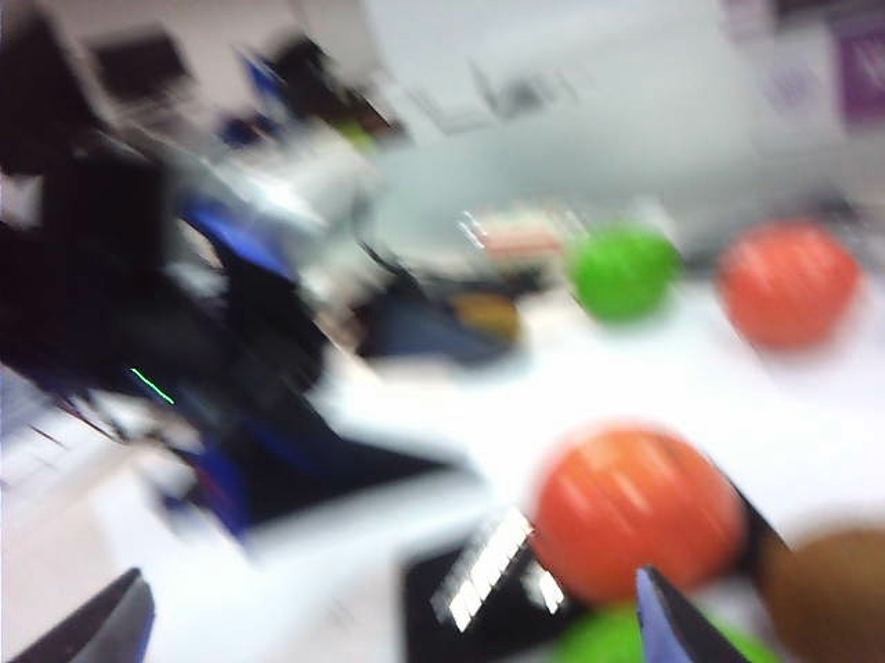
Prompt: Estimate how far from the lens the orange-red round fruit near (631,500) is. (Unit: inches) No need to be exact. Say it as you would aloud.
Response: nine inches

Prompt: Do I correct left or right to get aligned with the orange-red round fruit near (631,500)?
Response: right

